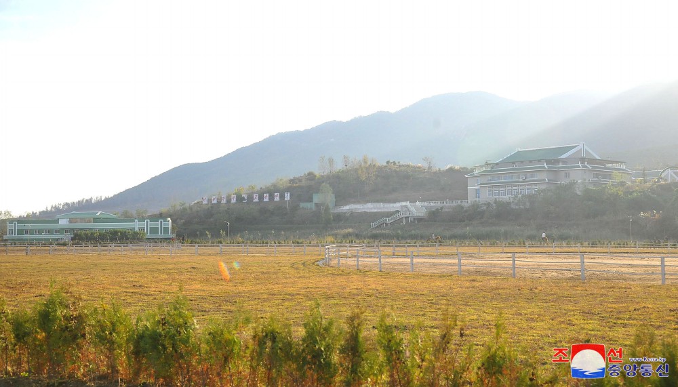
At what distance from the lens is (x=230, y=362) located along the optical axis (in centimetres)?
767

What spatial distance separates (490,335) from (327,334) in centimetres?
465

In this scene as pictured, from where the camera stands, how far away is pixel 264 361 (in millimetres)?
7535

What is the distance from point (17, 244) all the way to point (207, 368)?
239 ft

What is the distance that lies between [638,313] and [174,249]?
46922mm

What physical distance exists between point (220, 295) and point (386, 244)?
43401 mm

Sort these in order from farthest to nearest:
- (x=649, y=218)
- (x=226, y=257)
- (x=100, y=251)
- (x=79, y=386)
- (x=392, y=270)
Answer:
1. (x=649, y=218)
2. (x=100, y=251)
3. (x=226, y=257)
4. (x=392, y=270)
5. (x=79, y=386)

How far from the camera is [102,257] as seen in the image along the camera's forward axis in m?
44.2

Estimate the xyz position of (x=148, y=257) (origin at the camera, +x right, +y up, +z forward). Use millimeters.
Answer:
(-13653, -4608, 44625)

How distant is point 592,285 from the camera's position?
1992 centimetres

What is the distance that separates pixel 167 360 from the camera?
312 inches

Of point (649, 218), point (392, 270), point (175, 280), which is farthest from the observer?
point (649, 218)

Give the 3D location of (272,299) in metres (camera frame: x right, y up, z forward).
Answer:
(-1.83, -2.90, 17.08)

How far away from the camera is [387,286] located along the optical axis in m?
20.6

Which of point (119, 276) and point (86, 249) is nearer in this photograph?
point (119, 276)

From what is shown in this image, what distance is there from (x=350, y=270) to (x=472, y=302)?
12581 millimetres

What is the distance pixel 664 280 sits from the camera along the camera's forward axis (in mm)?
19797

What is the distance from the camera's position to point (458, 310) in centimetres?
1435

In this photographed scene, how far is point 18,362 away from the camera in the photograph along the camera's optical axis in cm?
918

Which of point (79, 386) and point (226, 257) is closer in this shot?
point (79, 386)

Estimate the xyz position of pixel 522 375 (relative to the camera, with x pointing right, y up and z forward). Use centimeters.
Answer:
(187, -185, 635)

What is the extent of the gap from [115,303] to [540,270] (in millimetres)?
21948

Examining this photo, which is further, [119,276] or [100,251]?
[100,251]
